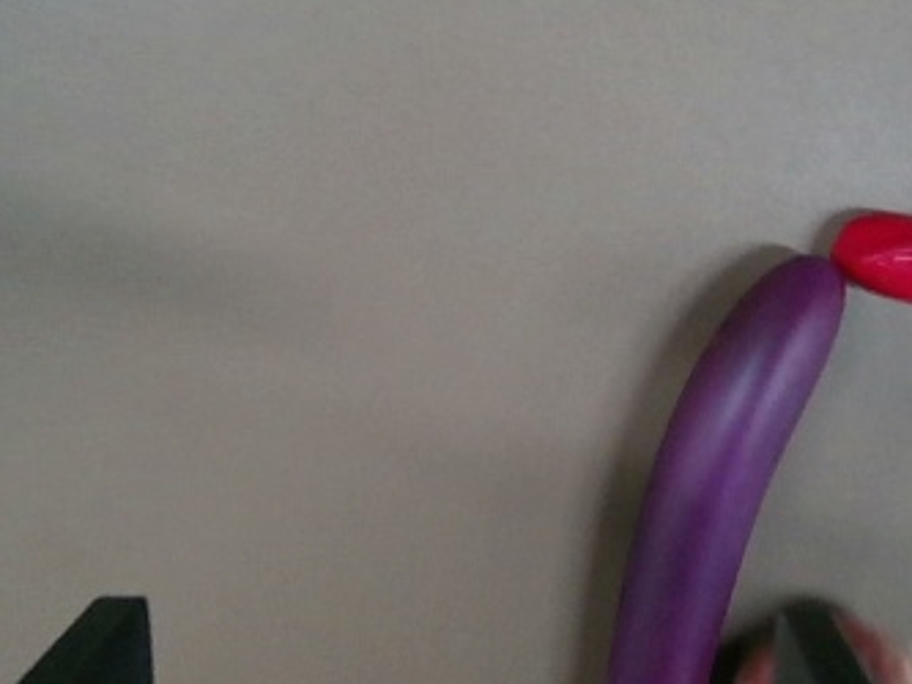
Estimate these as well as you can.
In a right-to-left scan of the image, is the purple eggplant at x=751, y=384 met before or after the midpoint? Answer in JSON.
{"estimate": "before"}
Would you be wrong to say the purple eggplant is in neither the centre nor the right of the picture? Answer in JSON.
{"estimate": "yes"}
